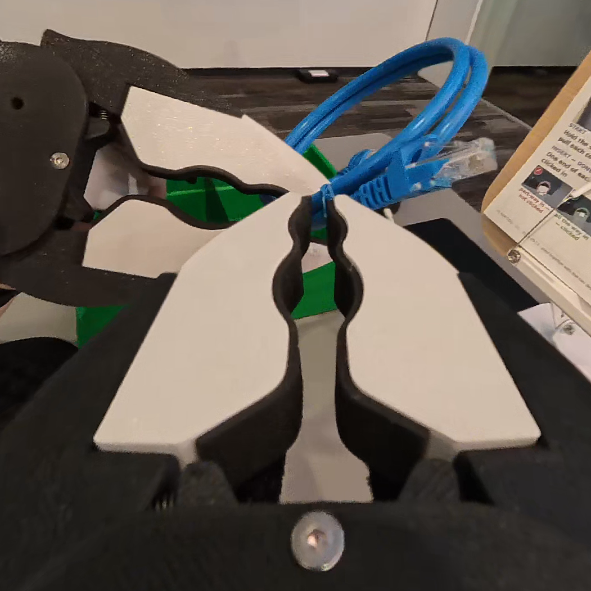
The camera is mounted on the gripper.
Input: How far would I have to move to get from point x=389, y=383 to point x=68, y=94 in a straight line, in m? Leave out the unit.
Output: 0.145
Input: Point x=181, y=429 is how far from point x=85, y=444, in m? Leave out the unit.
Output: 0.013
Input: What's the distance from my viewpoint to point x=85, y=444, in m? Leave out the unit.
Output: 0.070
